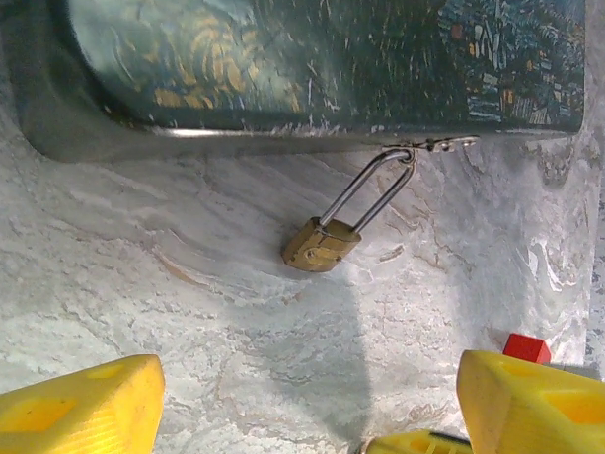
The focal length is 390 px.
Prompt: Is the surface at (x=267, y=369) in front of the surface at (x=157, y=195), as seen from the camera?
Response: No.

Prompt: Is the surface at (x=115, y=124) in front of the surface at (x=229, y=204), as seen from the camera?
Response: Yes.

Prompt: Is the surface at (x=331, y=73) in front of the surface at (x=455, y=440), as seen from the camera?
Response: Yes.

Prompt: So how far away from us is the surface at (x=308, y=329) in this picture?
Response: 20.6 centimetres.

